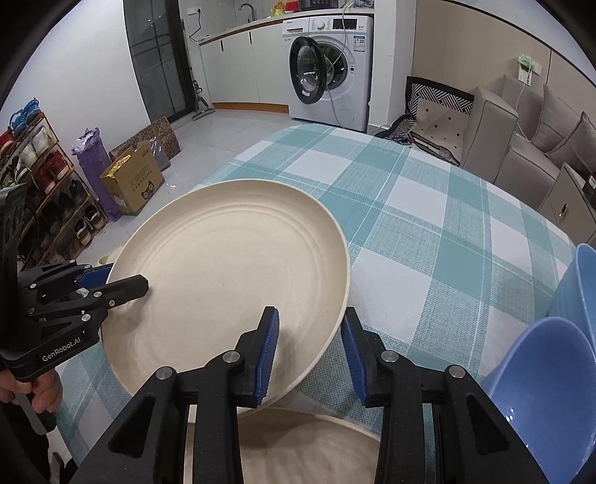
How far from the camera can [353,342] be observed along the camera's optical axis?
0.291 feet

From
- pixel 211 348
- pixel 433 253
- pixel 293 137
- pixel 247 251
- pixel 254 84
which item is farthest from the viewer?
pixel 254 84

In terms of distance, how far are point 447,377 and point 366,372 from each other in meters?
0.030

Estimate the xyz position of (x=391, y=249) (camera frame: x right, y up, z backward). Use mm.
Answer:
(84, 9, -222)

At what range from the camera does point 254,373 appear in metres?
0.071

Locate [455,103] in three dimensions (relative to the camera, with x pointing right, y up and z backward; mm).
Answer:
(1098, 1154, -1143)

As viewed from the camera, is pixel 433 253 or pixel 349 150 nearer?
pixel 433 253

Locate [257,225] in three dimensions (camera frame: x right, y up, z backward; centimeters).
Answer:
(-4.4, 2.8, -19.3)

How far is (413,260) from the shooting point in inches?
8.36

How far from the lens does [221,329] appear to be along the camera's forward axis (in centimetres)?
14.4

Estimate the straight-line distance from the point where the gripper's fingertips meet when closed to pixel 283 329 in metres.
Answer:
0.022

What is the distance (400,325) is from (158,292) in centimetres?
20.5

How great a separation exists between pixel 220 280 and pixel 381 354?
0.132 meters

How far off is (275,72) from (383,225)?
6.044ft

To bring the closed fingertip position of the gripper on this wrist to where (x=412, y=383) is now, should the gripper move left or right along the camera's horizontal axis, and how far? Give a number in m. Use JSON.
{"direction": "right", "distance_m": 0.032}

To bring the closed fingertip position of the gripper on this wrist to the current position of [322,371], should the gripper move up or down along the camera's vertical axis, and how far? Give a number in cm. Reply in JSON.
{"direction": "down", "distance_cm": 4.9}

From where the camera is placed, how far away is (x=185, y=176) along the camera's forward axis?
3.887 ft

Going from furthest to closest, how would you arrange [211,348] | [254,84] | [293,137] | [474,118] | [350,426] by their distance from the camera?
1. [254,84]
2. [474,118]
3. [293,137]
4. [211,348]
5. [350,426]

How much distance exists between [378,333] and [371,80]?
1.478 m

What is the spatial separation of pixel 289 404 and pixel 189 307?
105mm

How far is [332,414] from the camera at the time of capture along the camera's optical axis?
138 millimetres

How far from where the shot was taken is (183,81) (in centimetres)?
153.7

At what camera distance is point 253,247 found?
0.597 feet

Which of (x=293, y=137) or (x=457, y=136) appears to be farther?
(x=457, y=136)

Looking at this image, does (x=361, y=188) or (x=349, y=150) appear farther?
(x=349, y=150)

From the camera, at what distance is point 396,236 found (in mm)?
231

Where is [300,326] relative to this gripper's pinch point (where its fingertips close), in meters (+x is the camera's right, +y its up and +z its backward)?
(-0.006, -0.006, -0.009)
